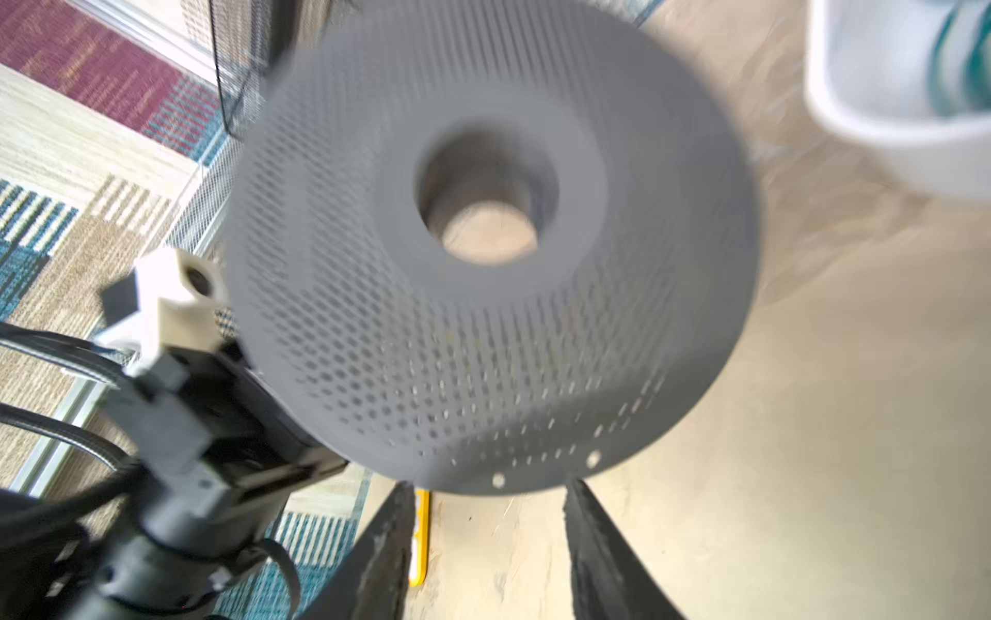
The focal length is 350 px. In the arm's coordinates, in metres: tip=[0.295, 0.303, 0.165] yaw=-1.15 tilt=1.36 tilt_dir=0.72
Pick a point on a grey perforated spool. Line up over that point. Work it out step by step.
Grey perforated spool: pixel (504, 78)
Spot straight below the gripper: (486, 505)
Error right in the picture: about 0.060 m
Error up in the picture: about 0.092 m
Picture right, in the arm's axes = (cos(yaw), sin(yaw)) = (cos(-1.15), sin(-1.15)) = (0.408, -0.913)
Picture up, in the arm's axes = (-sin(yaw), cos(yaw)) = (0.913, 0.408)
Move = error right * picture right + error up * picture up = 0.060 * (0.408, -0.913) + 0.092 * (0.913, 0.408) = (0.108, -0.017) m
Goal = tip + move = (0.295, 0.303) + (0.108, -0.017) = (0.403, 0.286) m
Length of the move = sqrt(0.108^2 + (-0.017)^2) = 0.109 m
Lined up already (within 0.02 m)? 0.109 >= 0.02, so no
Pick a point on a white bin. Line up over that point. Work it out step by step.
White bin: pixel (872, 40)
Spot straight below the gripper: (486, 505)
Error right in the picture: about 0.160 m
Error up in the picture: about 0.171 m
Picture right, in the arm's axes = (cos(yaw), sin(yaw)) = (cos(-1.15), sin(-1.15)) = (0.408, -0.913)
Picture up, in the arm's axes = (-sin(yaw), cos(yaw)) = (0.913, 0.408)
Move = error right * picture right + error up * picture up = 0.160 * (0.408, -0.913) + 0.171 * (0.913, 0.408) = (0.221, -0.076) m
Goal = tip + move = (0.295, 0.303) + (0.221, -0.076) = (0.516, 0.227) m
Length of the move = sqrt(0.221^2 + (-0.076)^2) = 0.234 m
Lined up already (within 0.02 m)? 0.234 >= 0.02, so no
